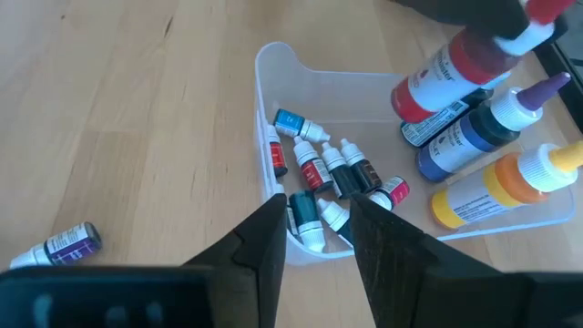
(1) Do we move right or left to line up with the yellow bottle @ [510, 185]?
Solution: right
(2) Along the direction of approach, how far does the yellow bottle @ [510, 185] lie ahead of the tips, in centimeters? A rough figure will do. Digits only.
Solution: 8
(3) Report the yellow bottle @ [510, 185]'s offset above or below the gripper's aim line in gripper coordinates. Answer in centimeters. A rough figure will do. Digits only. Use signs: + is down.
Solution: 2
